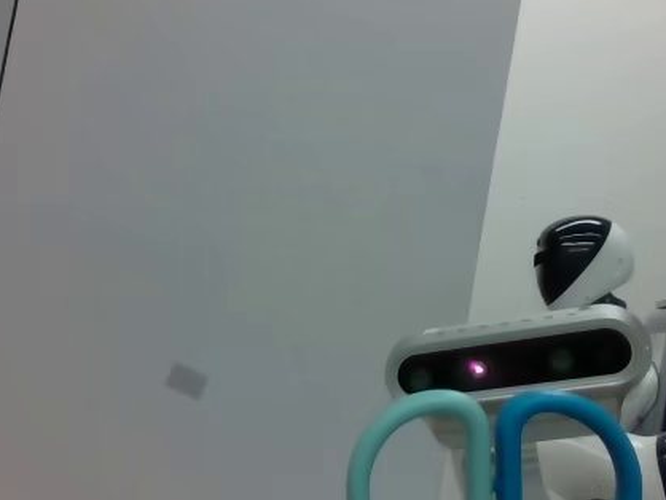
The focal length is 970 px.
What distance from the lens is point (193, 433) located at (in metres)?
0.730

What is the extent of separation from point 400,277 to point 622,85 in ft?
6.740

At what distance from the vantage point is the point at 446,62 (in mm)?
752

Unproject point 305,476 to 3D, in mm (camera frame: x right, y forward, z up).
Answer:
(-21, 725, -171)

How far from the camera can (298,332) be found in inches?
28.96

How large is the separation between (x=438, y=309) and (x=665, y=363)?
1.371 meters

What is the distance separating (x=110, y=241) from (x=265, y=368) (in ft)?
0.512

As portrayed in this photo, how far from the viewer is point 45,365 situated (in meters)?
0.737

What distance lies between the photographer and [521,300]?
2554 millimetres

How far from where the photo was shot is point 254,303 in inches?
29.07

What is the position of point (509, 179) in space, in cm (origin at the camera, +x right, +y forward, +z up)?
(46.0, 260.3, 18.6)

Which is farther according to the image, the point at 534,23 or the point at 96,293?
the point at 534,23

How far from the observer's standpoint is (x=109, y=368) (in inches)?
28.96

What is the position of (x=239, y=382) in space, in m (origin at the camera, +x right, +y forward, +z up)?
(-0.071, 0.733, -0.102)

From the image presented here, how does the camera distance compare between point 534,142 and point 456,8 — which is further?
point 534,142

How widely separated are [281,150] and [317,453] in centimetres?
23.3

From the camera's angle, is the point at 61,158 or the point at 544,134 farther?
the point at 544,134

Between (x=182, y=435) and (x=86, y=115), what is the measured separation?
0.261 m

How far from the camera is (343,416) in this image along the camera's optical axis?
28.68 inches

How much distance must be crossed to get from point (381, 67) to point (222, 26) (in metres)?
0.128

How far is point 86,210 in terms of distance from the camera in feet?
2.453
